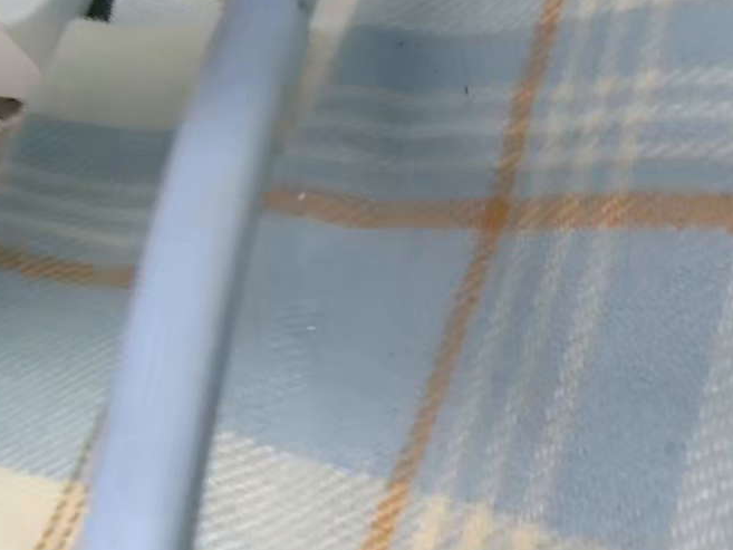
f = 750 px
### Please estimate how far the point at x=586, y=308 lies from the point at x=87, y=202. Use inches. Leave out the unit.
6.6

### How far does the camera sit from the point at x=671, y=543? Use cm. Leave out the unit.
11.6

